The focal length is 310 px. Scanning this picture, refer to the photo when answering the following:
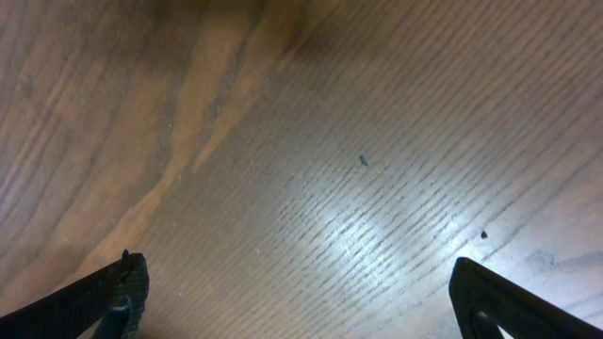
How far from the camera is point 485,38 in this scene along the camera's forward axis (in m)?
0.144

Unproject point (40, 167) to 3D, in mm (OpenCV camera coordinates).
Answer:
(-160, -1, 187)

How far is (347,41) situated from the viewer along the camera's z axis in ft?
0.491

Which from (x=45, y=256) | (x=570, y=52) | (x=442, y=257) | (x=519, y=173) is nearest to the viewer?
(x=570, y=52)

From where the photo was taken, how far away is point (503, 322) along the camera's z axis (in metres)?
0.072

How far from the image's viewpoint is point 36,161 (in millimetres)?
186

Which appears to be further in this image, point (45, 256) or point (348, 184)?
point (45, 256)

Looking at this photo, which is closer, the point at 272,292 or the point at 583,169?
the point at 583,169

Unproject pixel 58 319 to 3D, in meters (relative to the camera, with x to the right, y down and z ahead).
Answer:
(-0.048, 0.031, 0.061)

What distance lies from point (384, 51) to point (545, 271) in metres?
0.164

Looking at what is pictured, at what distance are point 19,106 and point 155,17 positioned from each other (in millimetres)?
101

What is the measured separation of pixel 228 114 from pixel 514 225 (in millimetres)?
175

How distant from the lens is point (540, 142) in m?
0.158

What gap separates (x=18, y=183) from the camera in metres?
0.192

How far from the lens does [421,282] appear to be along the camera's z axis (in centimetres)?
19.2

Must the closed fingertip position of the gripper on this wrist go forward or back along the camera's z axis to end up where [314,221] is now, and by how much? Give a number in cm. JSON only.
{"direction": "forward", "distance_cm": 8.9}

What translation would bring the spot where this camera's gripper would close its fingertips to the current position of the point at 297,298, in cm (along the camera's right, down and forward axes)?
(-0.1, 5.3, 11.0)

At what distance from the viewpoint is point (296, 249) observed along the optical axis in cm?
19.2

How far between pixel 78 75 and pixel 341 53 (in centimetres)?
14.3

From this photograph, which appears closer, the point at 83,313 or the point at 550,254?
the point at 83,313

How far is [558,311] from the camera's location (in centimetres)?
6.3

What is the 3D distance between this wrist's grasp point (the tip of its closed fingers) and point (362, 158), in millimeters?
91

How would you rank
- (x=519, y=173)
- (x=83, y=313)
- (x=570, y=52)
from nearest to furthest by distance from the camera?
(x=83, y=313) → (x=570, y=52) → (x=519, y=173)

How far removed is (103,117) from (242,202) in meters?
0.093

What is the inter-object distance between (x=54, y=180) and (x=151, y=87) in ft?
0.305

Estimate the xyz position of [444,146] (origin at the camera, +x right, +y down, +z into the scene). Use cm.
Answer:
(7.8, -1.2, 16.3)

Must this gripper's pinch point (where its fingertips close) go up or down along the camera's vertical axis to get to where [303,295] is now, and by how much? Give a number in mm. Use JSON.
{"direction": "down", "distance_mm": 50}
